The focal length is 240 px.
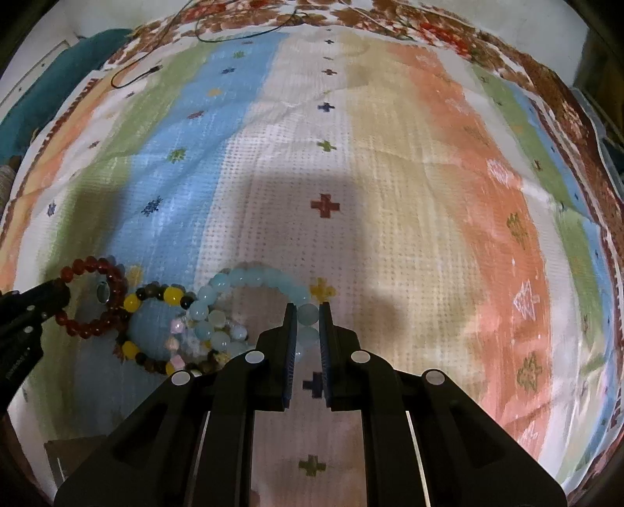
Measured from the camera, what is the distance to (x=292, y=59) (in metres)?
0.258

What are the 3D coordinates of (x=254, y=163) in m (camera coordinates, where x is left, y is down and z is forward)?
(0.045, -0.071, 0.175)

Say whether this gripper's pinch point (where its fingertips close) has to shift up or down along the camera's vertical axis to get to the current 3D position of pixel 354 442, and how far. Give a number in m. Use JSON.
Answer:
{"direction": "down", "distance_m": 0.074}

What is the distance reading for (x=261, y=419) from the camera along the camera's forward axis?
4.50 inches

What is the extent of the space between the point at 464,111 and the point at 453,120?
5.5cm

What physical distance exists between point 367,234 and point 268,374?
0.369 feet

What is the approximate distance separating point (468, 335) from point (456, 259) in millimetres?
56

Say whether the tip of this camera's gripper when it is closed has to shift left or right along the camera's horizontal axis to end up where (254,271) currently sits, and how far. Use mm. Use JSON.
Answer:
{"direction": "left", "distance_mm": 36}

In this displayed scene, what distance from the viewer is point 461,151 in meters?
0.194

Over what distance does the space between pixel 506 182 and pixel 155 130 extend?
390 mm

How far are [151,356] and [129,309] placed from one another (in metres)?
0.039

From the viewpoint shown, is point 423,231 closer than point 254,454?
No

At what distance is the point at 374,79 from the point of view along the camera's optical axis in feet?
0.769

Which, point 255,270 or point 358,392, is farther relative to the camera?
point 255,270

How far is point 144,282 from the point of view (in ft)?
0.470

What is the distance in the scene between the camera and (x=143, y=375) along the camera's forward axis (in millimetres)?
119

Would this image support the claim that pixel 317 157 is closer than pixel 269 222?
No

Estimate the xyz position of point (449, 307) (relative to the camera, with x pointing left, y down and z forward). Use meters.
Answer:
(-0.093, 0.035, 0.141)

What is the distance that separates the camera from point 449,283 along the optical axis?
146mm

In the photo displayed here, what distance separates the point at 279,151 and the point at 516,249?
22.8 centimetres

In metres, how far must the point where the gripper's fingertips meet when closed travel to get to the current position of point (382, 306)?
0.044

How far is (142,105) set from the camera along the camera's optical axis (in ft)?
0.741

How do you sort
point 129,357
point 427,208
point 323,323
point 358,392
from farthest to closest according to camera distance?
point 427,208, point 129,357, point 323,323, point 358,392

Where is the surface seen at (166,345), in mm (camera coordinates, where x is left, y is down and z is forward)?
(94, 59, 127)

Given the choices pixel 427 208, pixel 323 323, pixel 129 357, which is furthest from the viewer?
pixel 427 208

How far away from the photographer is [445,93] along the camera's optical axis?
250mm

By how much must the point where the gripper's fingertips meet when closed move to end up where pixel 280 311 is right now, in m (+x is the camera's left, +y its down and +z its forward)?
(0.019, -0.003, 0.008)
